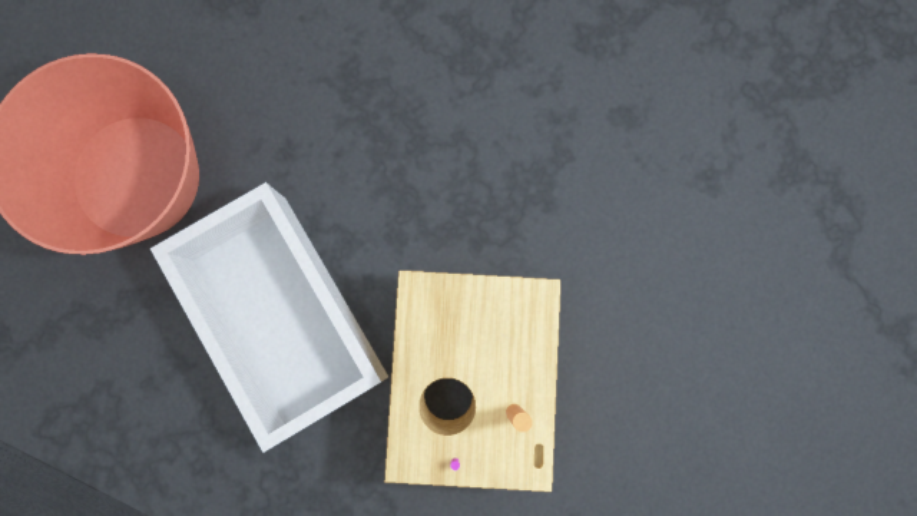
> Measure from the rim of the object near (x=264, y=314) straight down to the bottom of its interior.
4.7 centimetres.
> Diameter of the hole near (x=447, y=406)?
3.4 centimetres.
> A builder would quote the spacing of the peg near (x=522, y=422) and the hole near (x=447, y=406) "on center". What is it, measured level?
4.0 centimetres.
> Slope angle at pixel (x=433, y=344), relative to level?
0 deg.
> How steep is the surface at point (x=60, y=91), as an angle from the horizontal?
75 deg.
